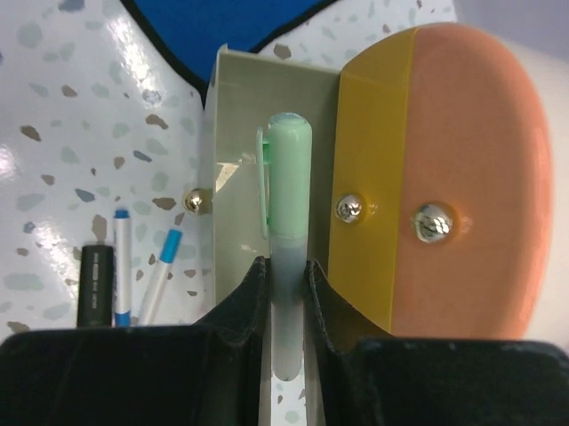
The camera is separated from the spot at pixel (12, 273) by 28.5 cm.
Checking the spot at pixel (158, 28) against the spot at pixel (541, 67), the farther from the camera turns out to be the spot at pixel (158, 28).
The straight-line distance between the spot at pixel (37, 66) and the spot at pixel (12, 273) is 17.0 cm.
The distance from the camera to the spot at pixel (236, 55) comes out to 24.3 cm.
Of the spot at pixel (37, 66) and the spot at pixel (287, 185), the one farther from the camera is the spot at pixel (37, 66).
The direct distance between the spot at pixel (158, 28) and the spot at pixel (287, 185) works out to 26.8 cm.
